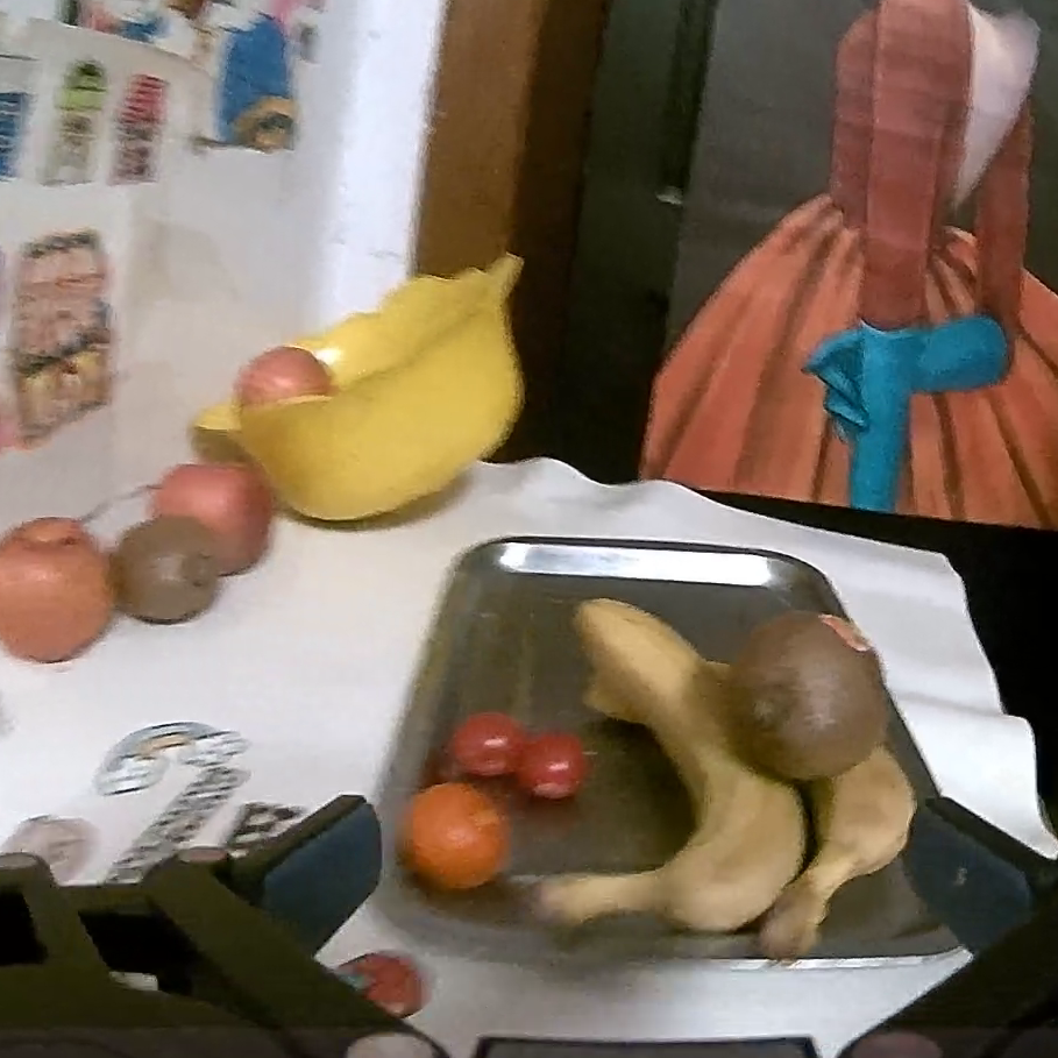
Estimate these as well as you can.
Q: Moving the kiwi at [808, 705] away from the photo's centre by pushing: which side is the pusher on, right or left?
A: Left
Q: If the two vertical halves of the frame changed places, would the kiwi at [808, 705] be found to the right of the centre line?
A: No
